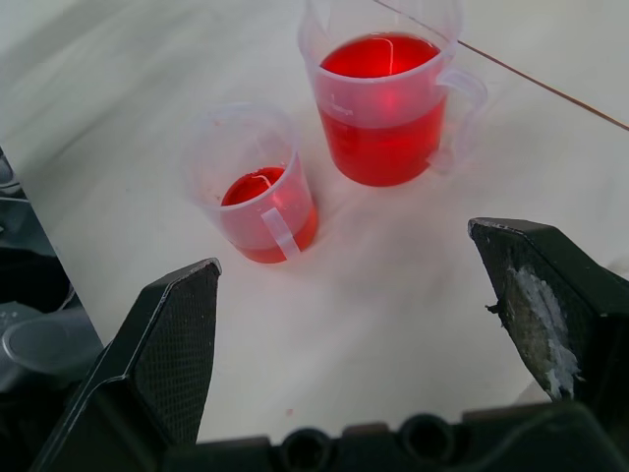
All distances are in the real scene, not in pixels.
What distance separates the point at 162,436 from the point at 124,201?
294 mm

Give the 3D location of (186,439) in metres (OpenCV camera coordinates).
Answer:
(-0.023, 0.037, 0.070)

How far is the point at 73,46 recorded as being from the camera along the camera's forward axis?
43.1 cm

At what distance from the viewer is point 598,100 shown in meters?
0.294

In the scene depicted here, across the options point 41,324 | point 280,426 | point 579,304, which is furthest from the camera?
point 41,324

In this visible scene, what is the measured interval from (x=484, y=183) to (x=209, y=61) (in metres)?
0.289

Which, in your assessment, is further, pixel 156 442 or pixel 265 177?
pixel 265 177

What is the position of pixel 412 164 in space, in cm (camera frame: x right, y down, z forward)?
(7.2, -5.0, 27.2)

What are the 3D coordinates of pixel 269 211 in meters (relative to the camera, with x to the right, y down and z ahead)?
(-0.023, -0.014, 0.224)

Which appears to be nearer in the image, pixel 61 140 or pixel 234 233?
pixel 234 233

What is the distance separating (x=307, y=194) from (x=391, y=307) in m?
0.090

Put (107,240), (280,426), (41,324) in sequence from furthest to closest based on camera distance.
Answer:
(41,324), (107,240), (280,426)

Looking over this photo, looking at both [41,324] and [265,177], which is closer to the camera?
[265,177]

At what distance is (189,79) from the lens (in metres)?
0.381

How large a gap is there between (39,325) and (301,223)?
14.53 inches

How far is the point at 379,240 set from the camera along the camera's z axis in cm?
27.1

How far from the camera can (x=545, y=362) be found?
0.072 metres

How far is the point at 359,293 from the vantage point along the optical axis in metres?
0.255

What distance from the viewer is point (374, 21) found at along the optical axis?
256mm

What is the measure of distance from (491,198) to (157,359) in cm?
26.1

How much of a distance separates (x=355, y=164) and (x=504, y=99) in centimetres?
13.9

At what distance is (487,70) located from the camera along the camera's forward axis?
321 mm

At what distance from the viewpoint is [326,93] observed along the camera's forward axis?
23.0 cm
